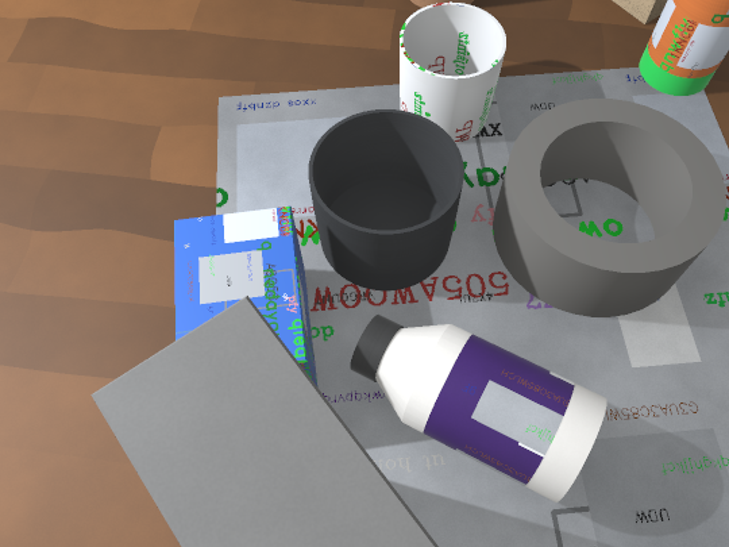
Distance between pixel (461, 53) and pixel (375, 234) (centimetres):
16.8
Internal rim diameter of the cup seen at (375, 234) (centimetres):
7.2
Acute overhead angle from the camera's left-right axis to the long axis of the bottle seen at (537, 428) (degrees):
29
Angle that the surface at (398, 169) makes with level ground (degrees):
88
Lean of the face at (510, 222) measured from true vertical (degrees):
0
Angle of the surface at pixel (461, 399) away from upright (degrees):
62
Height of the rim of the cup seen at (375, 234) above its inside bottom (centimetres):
5.4
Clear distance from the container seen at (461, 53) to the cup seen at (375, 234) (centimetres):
3.2
